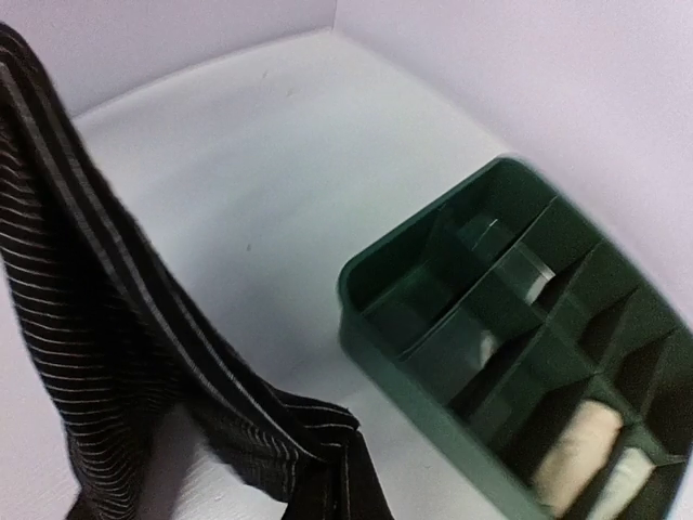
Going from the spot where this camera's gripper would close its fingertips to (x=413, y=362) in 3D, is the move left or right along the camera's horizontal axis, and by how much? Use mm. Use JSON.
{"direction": "right", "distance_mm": 60}

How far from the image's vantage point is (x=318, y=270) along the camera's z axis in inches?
12.89

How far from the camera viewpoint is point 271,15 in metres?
0.530

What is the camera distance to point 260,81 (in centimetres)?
48.3

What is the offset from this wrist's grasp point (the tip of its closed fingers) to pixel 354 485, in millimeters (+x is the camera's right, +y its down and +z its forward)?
(4, -5, -25)

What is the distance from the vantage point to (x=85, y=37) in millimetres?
348

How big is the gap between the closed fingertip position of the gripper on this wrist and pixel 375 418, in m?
0.184

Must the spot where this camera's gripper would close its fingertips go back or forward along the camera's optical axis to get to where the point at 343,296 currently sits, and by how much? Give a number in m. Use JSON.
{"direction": "forward", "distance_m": 0.127}

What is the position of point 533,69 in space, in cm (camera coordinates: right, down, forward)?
(25.2, -24.7, 39.4)

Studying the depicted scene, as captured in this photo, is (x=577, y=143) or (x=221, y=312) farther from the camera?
(x=577, y=143)

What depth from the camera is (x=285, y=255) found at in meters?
0.331

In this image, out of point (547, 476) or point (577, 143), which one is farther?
point (577, 143)

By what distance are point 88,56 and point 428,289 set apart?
0.518 meters

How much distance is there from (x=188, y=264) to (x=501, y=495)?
1.022ft

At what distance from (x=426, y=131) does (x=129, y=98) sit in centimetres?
42.2

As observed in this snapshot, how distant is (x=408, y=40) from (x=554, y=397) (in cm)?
54.0

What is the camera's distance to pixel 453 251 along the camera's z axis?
0.295 metres

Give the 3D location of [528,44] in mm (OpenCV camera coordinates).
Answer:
(243, -276, 379)

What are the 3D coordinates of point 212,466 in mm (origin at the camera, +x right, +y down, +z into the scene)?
(-90, 147, 228)

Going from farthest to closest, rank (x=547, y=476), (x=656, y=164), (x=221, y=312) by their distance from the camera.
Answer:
(x=656, y=164) > (x=221, y=312) > (x=547, y=476)

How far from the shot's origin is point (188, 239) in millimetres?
327

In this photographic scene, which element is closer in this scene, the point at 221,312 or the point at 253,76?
the point at 221,312

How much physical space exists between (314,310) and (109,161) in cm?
30.3

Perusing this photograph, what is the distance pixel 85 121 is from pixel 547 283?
2.012 ft

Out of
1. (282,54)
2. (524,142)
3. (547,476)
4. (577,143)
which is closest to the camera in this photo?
(547,476)

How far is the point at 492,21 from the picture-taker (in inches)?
15.70

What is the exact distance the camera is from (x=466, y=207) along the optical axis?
0.325 metres
